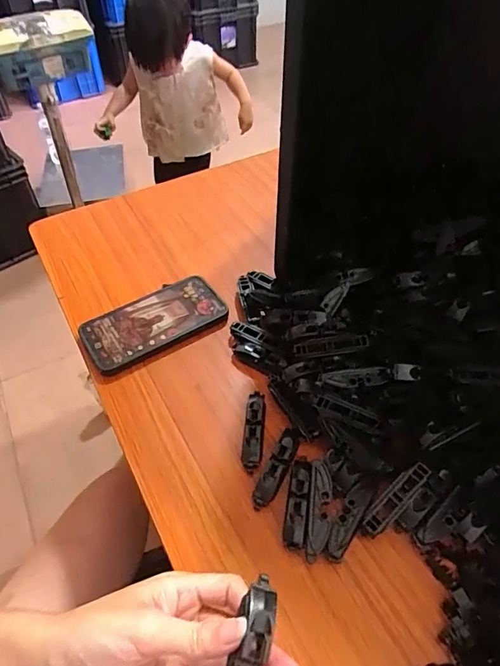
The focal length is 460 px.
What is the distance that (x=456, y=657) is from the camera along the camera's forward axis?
0.322m

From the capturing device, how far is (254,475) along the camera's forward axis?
0.415 metres

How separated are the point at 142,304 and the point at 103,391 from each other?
0.121m

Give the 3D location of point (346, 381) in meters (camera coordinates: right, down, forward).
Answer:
(0.094, 0.047, 0.443)

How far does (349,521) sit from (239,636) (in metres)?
0.155

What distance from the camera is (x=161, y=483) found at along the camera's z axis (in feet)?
1.350

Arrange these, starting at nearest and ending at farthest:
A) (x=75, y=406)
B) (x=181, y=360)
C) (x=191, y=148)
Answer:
(x=181, y=360)
(x=75, y=406)
(x=191, y=148)

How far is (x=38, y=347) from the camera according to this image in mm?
1317

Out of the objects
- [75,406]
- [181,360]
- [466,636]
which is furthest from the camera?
[75,406]

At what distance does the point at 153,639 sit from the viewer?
0.241m

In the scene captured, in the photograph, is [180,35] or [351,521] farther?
[180,35]

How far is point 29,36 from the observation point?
1137 millimetres

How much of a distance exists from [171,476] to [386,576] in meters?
0.197

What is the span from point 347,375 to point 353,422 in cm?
5.0

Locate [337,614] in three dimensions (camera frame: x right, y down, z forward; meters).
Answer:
(0.066, 0.211, 0.343)

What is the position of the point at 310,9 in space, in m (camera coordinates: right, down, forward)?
(0.048, -0.255, 0.361)

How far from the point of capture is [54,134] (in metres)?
1.406

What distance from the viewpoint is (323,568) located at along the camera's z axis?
362 mm

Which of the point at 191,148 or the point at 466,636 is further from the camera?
the point at 191,148

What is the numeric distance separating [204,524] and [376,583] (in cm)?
14.5

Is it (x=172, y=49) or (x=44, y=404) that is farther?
(x=44, y=404)

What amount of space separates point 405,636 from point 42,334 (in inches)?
48.80

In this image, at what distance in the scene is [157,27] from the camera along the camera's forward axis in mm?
997
